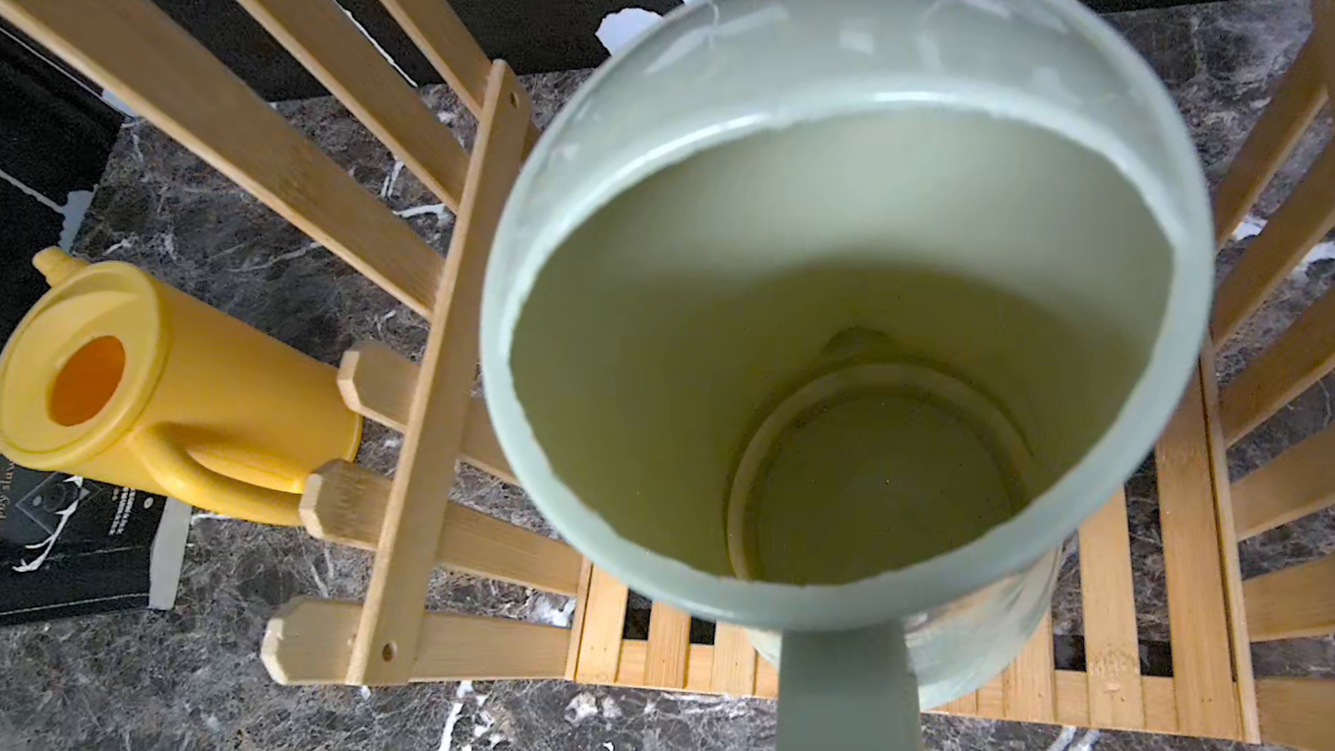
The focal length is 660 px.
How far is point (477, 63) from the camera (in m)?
0.24
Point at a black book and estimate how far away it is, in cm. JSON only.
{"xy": [30, 545], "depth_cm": 41.0}
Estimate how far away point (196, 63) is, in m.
0.15
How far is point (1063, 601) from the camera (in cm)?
27.9
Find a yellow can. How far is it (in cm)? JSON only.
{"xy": [148, 393], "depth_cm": 28.5}
